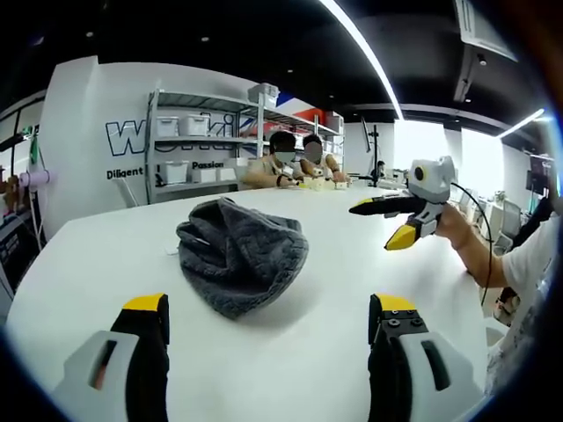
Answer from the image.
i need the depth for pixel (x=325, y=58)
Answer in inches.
Close to 83.4 inches.

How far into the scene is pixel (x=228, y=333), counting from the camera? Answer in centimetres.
About 16.4 centimetres from the camera.

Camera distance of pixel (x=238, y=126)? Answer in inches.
Estimated at 97.8 inches.

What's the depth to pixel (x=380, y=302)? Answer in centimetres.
Roughly 8.9 centimetres.

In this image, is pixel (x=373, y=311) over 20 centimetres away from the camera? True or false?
False.

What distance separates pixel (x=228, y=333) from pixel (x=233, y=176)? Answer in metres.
It comes to 2.249 metres.

